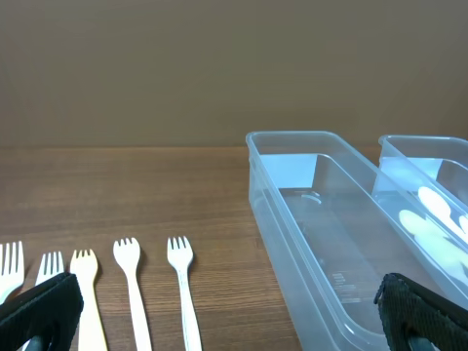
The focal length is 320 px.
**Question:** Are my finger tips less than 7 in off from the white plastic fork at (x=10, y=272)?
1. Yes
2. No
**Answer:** 2

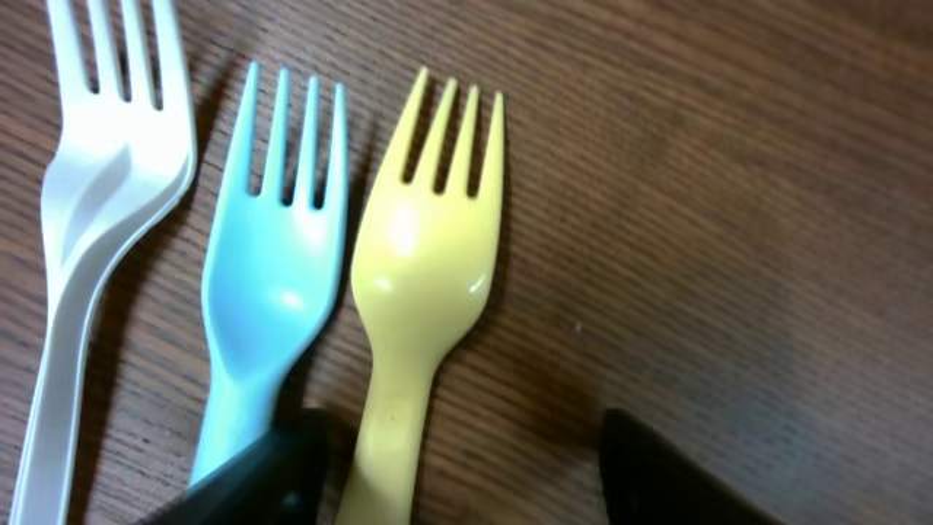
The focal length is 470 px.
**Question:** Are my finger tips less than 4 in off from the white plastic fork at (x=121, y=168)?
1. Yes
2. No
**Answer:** 1

